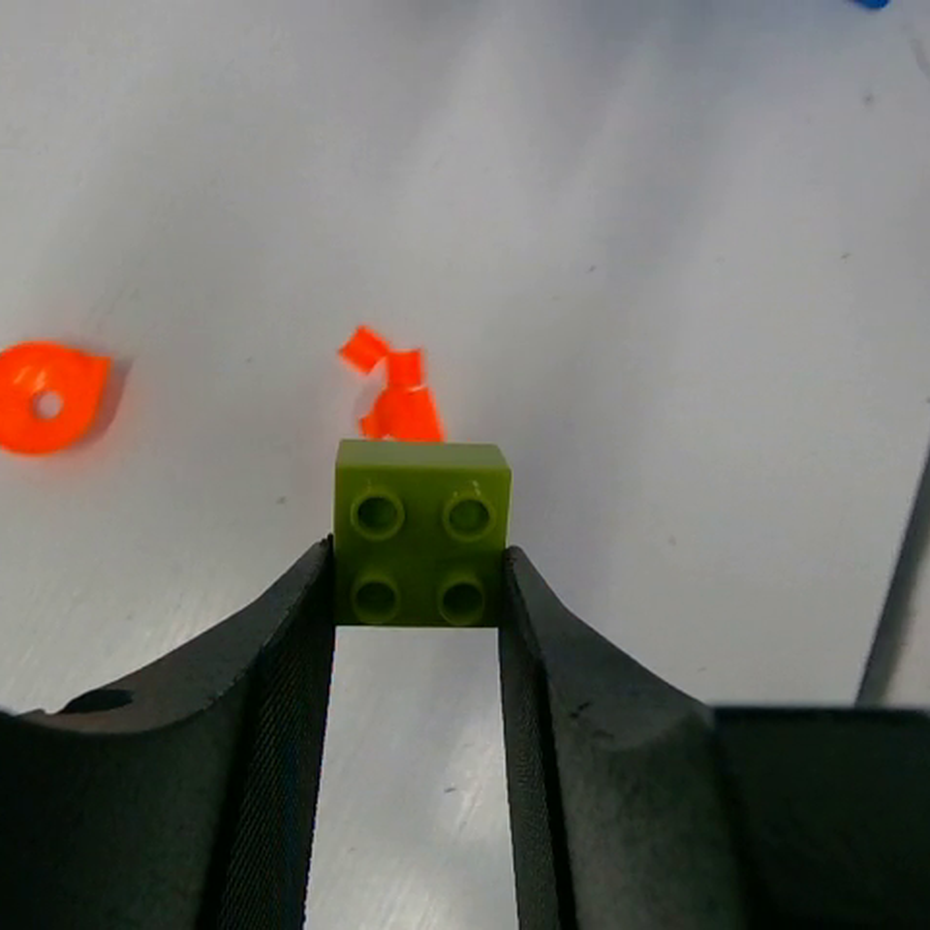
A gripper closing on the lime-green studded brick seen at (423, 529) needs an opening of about 3 centimeters.
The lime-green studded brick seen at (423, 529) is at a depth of 14 centimeters.
